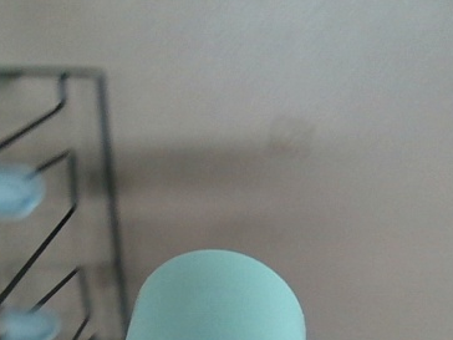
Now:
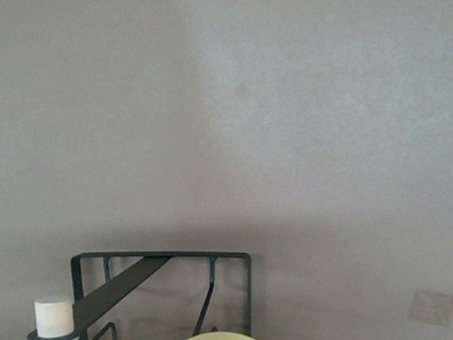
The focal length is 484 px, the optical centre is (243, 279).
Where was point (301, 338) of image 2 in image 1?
[161, 168]
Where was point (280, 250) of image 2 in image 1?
[133, 70]
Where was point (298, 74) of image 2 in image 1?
out of view
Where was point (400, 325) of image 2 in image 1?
[259, 154]
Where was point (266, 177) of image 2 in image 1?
out of view
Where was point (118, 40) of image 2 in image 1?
out of view
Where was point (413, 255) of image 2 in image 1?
[270, 78]
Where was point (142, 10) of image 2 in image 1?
out of view
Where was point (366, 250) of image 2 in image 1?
[222, 71]
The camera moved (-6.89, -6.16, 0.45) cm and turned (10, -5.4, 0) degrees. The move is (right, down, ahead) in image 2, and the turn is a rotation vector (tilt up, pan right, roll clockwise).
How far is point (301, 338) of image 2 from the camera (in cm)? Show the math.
Same point in image 1: (161, 168)
Lens distortion: small
With the camera's turn undone = (161, 168) rotated by (-10, 5.4, 0) degrees = (209, 255)
Parallax in x = 209 - 301 = -92 px
Pixels from centre = 209 - 243 = -34 px
Depth = (focal length * move right - pixels from centre * move ahead) / parallax = (484 * (-6.89) - (-34) * 0.45) / (-92) = (-3334.76 - (-15.3)) / (-92) = -3319.46 / (-92) = 36.1 cm
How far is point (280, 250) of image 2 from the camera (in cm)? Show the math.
Same point in image 1: (133, 70)
Lens distortion: small
With the camera's turn undone = (133, 70) rotated by (-10, 5.4, 0) degrees = (185, 167)
Parallax in x = 185 - 280 = -95 px
Pixels from centre = 185 - 243 = -58 px
Depth = (focal length * move right - pixels from centre * move ahead) / parallax = (484 * (-6.89) - (-58) * 0.45) / (-95) = (-3334.76 - (-26.1)) / (-95) = -3308.66 / (-95) = 34.8 cm
